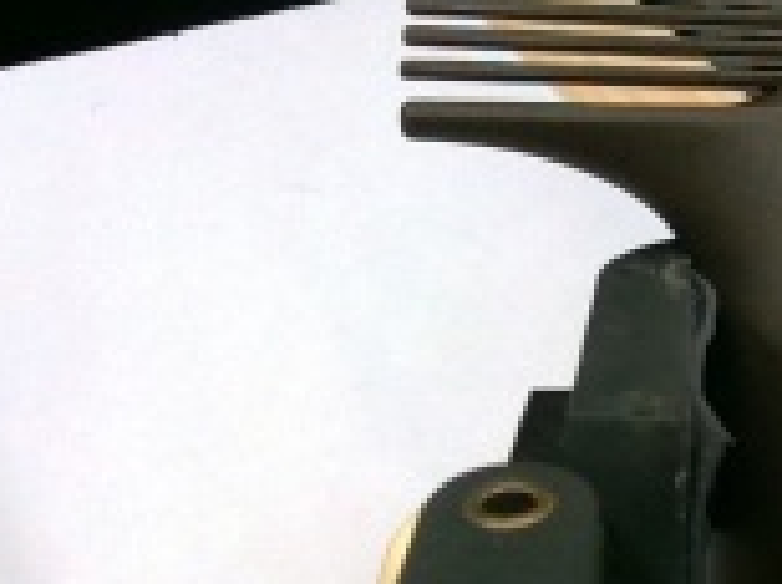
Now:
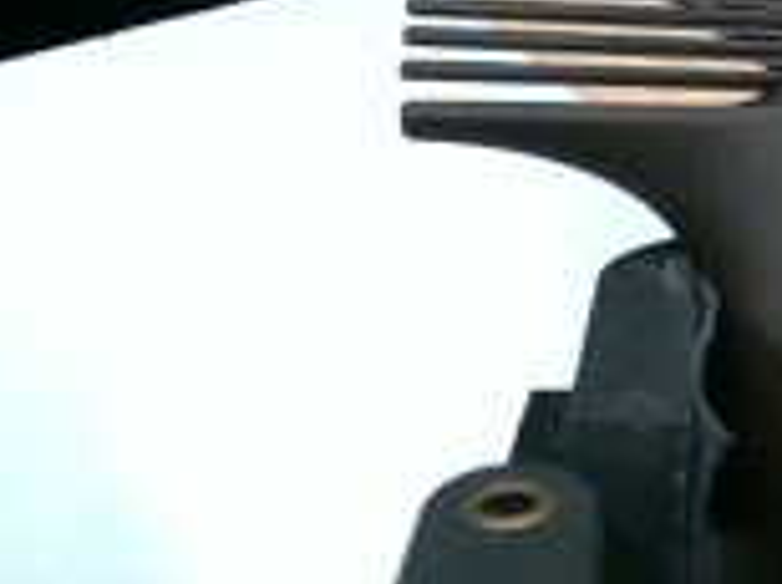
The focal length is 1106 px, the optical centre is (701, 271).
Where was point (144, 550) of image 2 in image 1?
[204, 477]
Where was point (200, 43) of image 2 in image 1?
[254, 47]
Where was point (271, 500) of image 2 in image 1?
[306, 444]
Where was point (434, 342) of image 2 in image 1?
[444, 324]
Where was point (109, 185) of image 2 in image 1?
[175, 170]
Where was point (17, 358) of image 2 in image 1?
[101, 313]
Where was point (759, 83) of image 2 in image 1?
moved
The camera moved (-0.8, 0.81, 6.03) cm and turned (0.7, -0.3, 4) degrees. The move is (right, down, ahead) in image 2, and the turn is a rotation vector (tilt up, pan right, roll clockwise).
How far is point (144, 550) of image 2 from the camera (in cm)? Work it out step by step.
Same point in image 1: (204, 477)
Lens distortion: small
With the camera's turn undone = (204, 477) rotated by (-0.7, 0.3, -4) degrees = (226, 525)
Parallax in x = 226 - 144 = 82 px
Pixels from centre = 226 - 701 = -475 px
Depth = (focal length · move right - pixels from centre · move ahead) / parallax = (1106 · (-0.8) - (-475) · 6.03) / 82 = (-884.8 - (-2864.25)) / 82 = 1979.45 / 82 = 24.1 cm
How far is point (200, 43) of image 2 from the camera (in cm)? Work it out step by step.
Same point in image 1: (254, 47)
Lens distortion: small
With the camera's turn undone = (254, 47) rotated by (-0.7, 0.3, -4) degrees = (248, 93)
Parallax in y = 93 - 43 = 50 px
Pixels from centre = 93 - 271 = -178 px
Depth = (focal length · move down - pixels from centre · move ahead) / parallax = (1106 · 0.81 - (-178) · 6.03) / 50 = (895.86 - (-1073.34)) / 50 = 1969.2 / 50 = 39.4 cm
